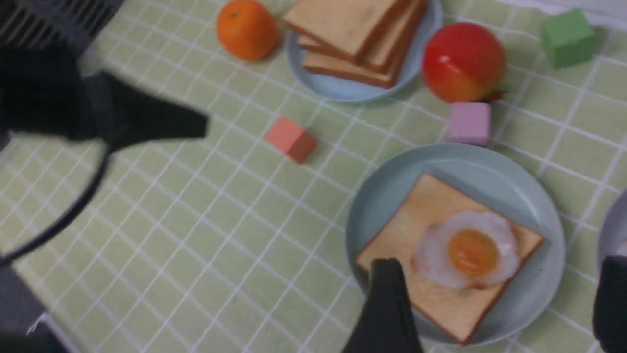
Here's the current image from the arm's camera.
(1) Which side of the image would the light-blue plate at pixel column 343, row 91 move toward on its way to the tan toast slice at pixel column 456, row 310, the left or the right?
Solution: Right
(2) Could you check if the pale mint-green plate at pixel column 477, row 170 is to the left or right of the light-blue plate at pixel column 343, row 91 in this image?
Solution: Right
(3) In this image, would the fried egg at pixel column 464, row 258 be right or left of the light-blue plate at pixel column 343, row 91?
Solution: Right
